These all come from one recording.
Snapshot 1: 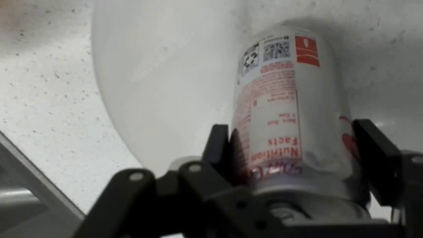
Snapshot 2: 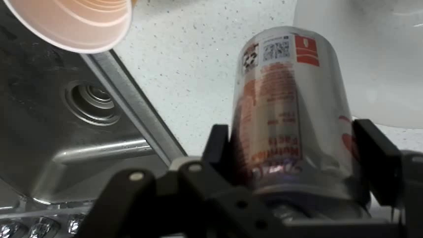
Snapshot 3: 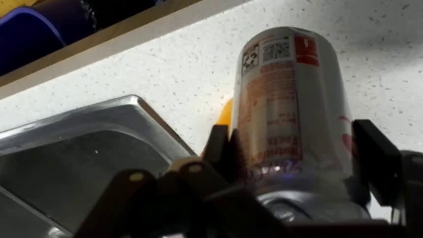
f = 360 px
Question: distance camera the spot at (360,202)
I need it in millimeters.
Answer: 128

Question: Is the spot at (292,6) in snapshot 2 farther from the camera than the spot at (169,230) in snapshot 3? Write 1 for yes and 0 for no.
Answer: 1

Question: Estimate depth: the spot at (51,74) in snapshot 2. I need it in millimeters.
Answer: 627

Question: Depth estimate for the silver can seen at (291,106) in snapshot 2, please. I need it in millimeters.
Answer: 148

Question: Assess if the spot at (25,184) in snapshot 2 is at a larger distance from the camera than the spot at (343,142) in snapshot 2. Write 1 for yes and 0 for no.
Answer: 1

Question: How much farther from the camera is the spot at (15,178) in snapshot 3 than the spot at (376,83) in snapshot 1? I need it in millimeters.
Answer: 437

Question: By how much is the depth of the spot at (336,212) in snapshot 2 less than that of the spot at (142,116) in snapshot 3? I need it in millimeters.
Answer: 247

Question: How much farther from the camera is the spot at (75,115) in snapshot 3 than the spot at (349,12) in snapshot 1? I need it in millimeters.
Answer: 206

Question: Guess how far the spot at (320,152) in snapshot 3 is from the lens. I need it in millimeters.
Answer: 134

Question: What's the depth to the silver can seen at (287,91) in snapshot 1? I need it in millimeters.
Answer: 156

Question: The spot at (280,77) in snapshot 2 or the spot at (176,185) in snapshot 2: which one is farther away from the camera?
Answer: spot at (280,77) in snapshot 2

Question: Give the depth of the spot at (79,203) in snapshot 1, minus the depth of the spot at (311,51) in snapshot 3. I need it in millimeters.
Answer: 232

